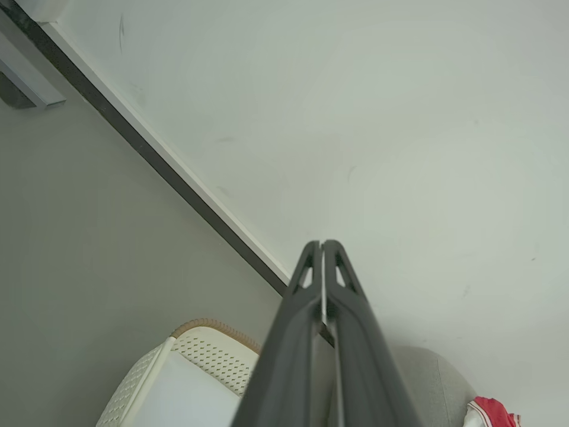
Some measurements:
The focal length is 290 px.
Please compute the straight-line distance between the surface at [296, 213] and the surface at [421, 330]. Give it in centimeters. 50.2 cm
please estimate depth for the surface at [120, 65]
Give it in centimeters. 61.0 cm
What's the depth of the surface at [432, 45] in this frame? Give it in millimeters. 454 mm
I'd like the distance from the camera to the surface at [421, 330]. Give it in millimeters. 773 mm
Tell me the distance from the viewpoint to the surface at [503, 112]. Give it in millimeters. 469 mm
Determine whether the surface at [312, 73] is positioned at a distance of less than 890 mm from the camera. Yes
